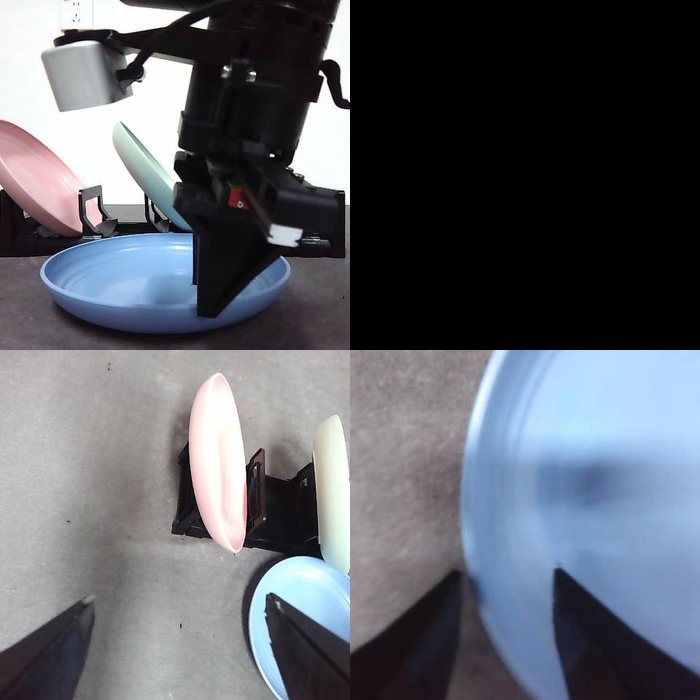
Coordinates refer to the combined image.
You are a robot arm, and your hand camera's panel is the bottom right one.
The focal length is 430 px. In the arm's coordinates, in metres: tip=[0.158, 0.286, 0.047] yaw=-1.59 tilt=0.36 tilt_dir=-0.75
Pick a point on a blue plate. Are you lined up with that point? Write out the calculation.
Blue plate: at (650, 446)
Spot straight below the gripper: (501, 573)
Gap right in the image ≈ 0.055 m
Gap up in the image ≈ 0.040 m
Image right, in the arm's axes = (cos(yaw), sin(yaw)) = (cos(-1.59), sin(-1.59)) = (-0.019, -1.000)
Image up, in the arm's axes = (-sin(yaw), cos(yaw)) = (1.000, -0.019)
Move = gap right × image right + gap up × image up = 0.055 × (-0.019, -1.000) + 0.040 × (1.000, -0.019) = (0.039, -0.056) m
New position = tip + move = (0.158, 0.286) + (0.039, -0.056) = (0.197, 0.230) m
Length of the move = √(0.039² + (-0.056)²) = 0.068 m
Lined up (within 0.02 m)? 0.068 ≥ 0.02, so no
